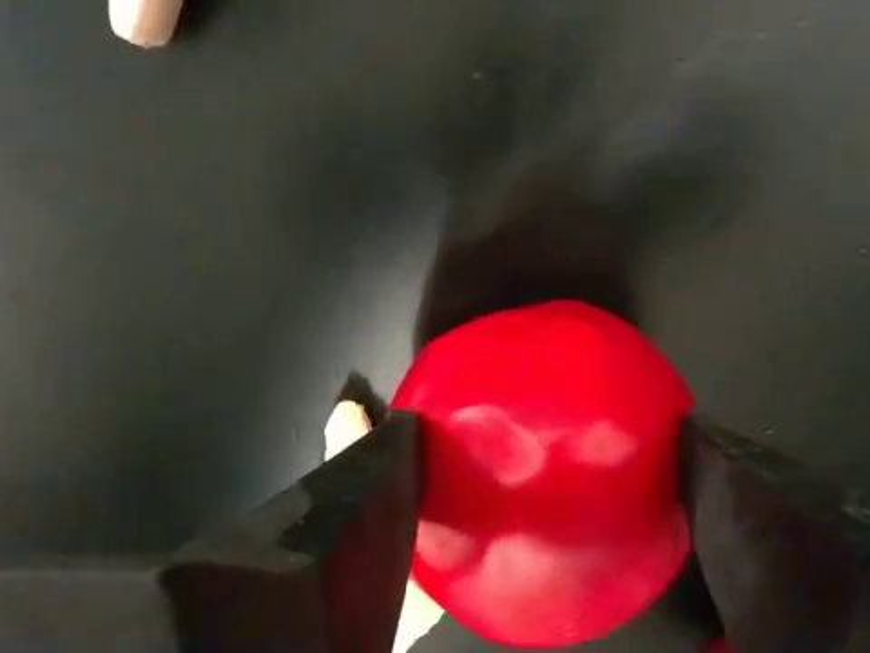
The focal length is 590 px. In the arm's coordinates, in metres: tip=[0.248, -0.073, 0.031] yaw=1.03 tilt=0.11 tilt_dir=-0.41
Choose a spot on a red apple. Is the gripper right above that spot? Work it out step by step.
Red apple: pixel (542, 470)
Where the gripper would land: (552, 434)
Offset right in the picture ≈ -0.003 m
Offset up in the picture ≈ 0.002 m
Picture right, in the arm's axes = (cos(yaw), sin(yaw)) = (cos(1.03), sin(1.03)) = (0.515, 0.857)
Picture up, in the arm's axes = (-sin(yaw), cos(yaw)) = (-0.857, 0.515)
Move = offset right · picture right + offset up · picture up = -0.003 · (0.515, 0.857) + 0.002 · (-0.857, 0.515) = (-0.003, -0.002) m
Goal = tip + move = (0.248, -0.073) + (-0.003, -0.002) = (0.245, -0.075) m
Length of the move = √((-0.003)² + (-0.002)²) = 0.004 m
Lined up (within 0.02 m)? 0.004 < 0.02, so yes
